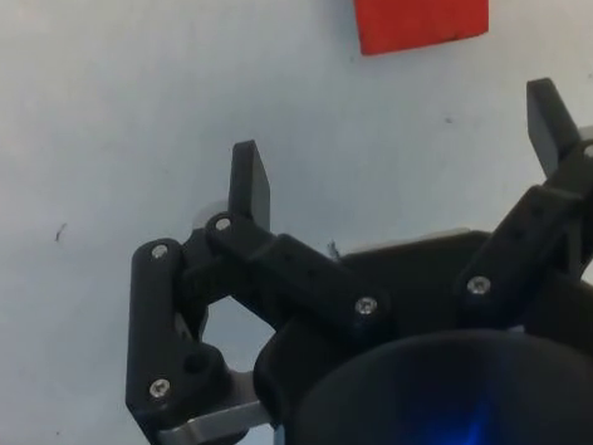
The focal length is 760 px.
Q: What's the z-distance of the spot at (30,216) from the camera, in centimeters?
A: 43.4
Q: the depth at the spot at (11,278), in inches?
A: 18.5
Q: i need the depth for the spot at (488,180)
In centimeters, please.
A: 40.8
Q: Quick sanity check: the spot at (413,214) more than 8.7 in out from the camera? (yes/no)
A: yes
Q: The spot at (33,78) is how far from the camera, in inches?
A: 14.7
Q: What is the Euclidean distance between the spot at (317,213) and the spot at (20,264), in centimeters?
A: 18.3
